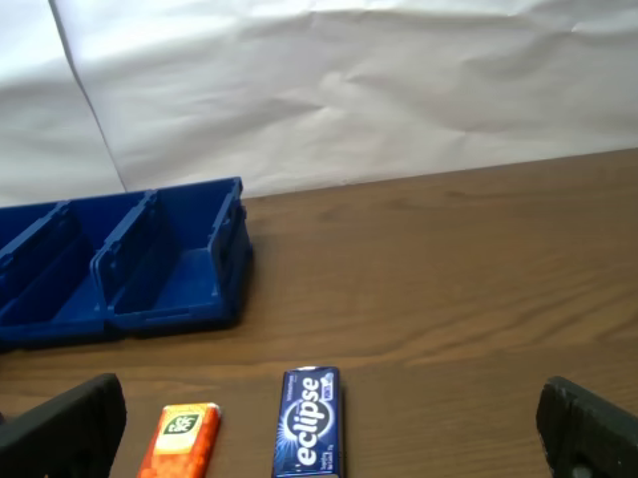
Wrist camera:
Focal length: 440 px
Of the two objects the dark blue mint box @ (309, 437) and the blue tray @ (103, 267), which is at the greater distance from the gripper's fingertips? the blue tray
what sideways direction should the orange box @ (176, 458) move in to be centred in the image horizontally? right
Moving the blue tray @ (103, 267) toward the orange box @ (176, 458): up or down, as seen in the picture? down
